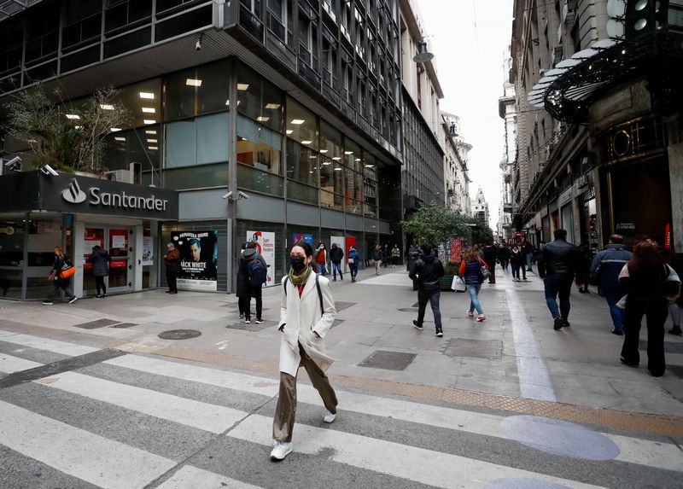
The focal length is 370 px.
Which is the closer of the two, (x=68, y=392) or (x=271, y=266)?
(x=68, y=392)

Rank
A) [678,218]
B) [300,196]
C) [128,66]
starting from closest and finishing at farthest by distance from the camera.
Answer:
[678,218] → [128,66] → [300,196]

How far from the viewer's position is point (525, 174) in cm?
4531

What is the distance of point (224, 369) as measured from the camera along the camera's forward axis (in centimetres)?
546

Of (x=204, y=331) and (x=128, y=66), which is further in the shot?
(x=128, y=66)

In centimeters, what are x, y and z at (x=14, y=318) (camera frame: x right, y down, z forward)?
(-787, 179, 898)

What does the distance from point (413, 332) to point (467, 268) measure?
2.23 meters

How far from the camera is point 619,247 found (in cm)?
713

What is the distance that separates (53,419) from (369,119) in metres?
24.9

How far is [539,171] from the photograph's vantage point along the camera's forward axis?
30406 mm

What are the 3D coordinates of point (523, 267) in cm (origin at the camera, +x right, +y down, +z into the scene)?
(866, 110, 1769)

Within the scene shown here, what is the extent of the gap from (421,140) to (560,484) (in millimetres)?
43690

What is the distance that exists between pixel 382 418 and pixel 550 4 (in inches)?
1027

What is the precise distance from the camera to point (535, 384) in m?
4.76

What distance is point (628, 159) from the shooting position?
1191 cm

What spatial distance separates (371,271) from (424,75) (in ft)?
117

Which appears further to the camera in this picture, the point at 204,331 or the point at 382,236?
the point at 382,236

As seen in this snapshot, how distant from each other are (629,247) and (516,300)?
4.77 metres

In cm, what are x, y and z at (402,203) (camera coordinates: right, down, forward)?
(541, -363, 3300)

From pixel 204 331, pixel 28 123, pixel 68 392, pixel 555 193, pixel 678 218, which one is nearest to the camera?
pixel 68 392

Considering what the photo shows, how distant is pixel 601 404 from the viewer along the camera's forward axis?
4.10 metres

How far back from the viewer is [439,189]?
5691 centimetres

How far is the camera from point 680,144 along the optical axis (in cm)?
1000
